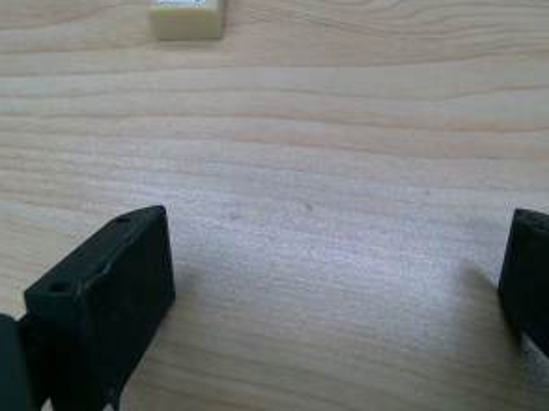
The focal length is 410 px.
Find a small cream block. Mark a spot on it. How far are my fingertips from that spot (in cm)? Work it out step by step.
Where the fingertips would meet: pixel (334, 240), depth: about 11.2 cm
Small cream block: pixel (185, 14), depth: about 13.2 cm
Forward = object depth - fingertip depth = 13.2 - 11.2 = 2.0 cm
Right of the fingertips: about -4.7 cm
Down from the fingertips: about -7.3 cm
Distance = sqrt(forward^2 + right^2 + down^2) = sqrt(2.0^2 + (-4.7)^2 + (-7.3)^2) = 8.9 cm
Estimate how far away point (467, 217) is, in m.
0.110
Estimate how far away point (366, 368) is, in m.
0.093
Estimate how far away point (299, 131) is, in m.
0.123
